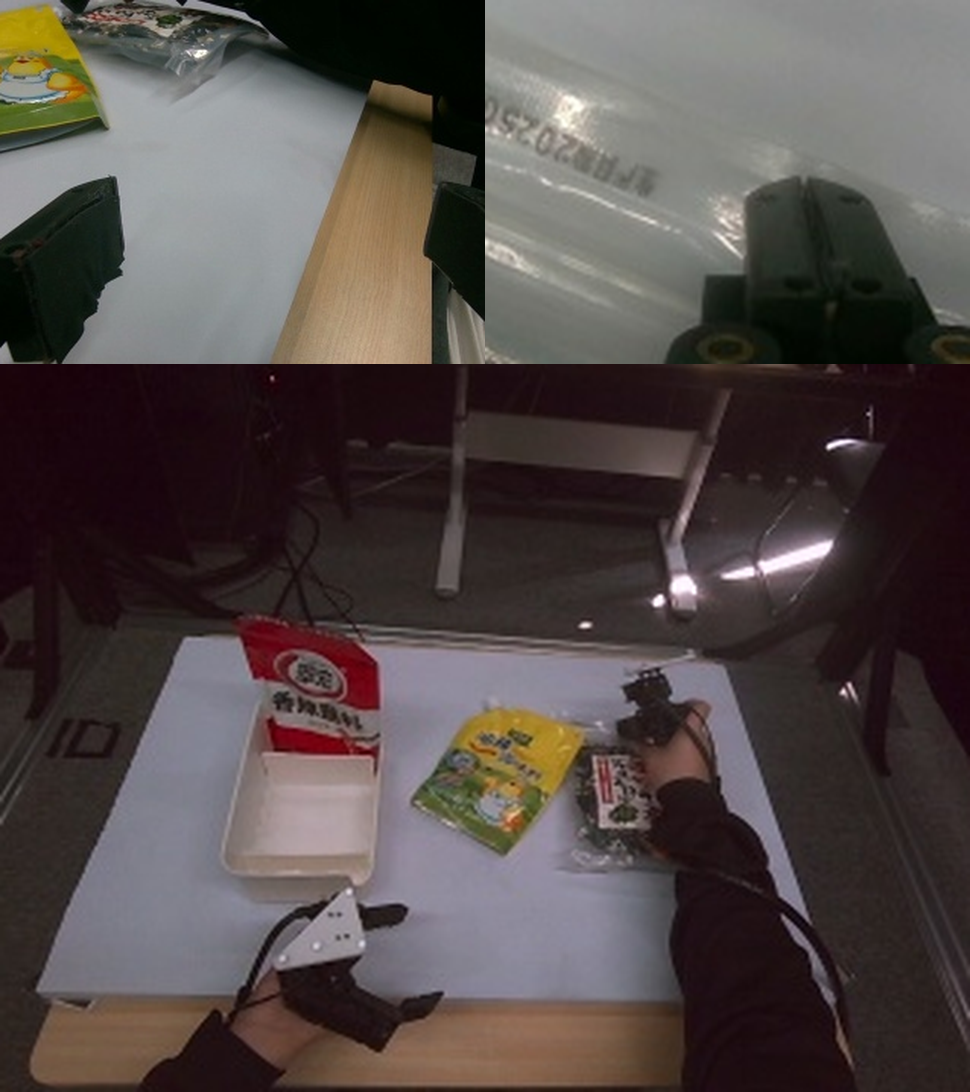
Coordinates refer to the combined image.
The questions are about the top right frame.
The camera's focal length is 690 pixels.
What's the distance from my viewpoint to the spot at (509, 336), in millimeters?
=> 92 mm
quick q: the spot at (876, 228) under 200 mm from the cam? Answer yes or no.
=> yes
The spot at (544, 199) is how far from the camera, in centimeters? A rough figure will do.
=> 9 cm
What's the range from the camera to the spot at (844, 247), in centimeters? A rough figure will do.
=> 9 cm
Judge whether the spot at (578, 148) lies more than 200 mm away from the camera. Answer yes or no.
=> no
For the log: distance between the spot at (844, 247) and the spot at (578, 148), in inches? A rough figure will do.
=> 2 in
